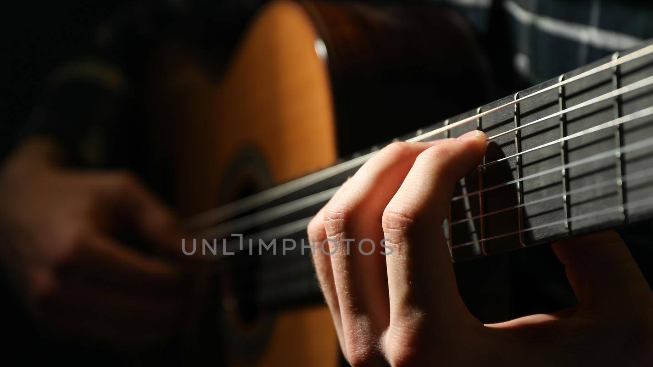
Q: The fret wire @ (618, 140) is less than 4.5 inches from camera, true? Answer in JSON.
A: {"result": false}
Q: Depth of the spot at (482, 241) from the viewer (inches)? No need to be exact. Answer in JSON.
A: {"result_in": 11}
Q: Please tell me the depth of the spot at (595, 152) as seen from the camera. Give it in inches. No need to be exact. Answer in JSON.
A: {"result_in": 10}
Q: How far off is the spot at (571, 204) from whoever took this picture (inches)? No need to be exact. Answer in JSON.
A: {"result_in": 10}
Q: Tell me the distance between the camera and the spot at (518, 366). Give it in inches. No need to be exact. Answer in JSON.
A: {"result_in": 11}
Q: Roughly how far is the fret wire @ (618, 140) from the spot at (571, 204) in the actual scene (inches)? No need to be exact. Answer in JSON.
A: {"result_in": 1}
Q: Tell me the distance between the spot at (595, 152) and the spot at (518, 366). Give it in inches. No need to be exact. Answer in JSON.
A: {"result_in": 3}
